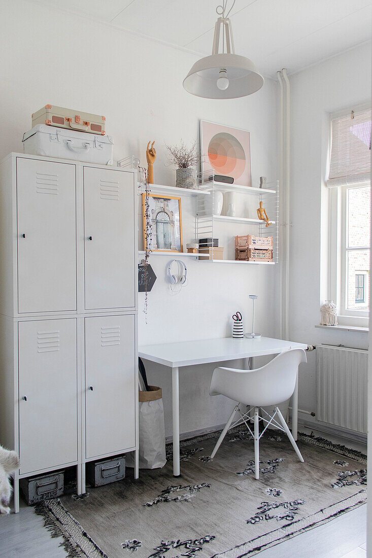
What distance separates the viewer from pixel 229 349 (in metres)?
3.14

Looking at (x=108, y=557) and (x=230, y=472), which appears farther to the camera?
(x=230, y=472)

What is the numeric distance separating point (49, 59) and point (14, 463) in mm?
2395

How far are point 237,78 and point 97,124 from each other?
0.90m

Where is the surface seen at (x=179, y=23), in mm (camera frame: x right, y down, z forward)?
(-45, -1750, 3094)

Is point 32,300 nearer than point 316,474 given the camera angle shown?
Yes

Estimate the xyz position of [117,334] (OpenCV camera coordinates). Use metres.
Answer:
(-0.41, 0.33, 2.70)

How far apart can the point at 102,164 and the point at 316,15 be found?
176 centimetres

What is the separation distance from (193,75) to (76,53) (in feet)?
3.83

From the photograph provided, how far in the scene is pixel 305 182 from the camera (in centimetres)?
381

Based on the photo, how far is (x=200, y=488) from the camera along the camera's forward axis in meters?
2.65

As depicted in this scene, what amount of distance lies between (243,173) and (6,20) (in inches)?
79.5

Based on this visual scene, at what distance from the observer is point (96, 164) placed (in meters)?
2.62

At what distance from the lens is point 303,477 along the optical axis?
282 centimetres

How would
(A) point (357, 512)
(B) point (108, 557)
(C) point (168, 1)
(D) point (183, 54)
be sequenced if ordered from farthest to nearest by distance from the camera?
(D) point (183, 54), (C) point (168, 1), (A) point (357, 512), (B) point (108, 557)

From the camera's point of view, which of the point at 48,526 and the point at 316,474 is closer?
the point at 48,526

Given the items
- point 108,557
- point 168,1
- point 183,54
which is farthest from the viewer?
point 183,54

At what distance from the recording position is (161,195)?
10.8 ft

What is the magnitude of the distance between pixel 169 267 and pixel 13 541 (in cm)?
194

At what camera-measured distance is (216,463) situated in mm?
3016

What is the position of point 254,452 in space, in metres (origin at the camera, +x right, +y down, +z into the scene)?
(0.47, 1.19, 3.09)

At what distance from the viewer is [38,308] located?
2.44 metres

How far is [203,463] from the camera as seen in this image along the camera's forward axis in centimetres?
300
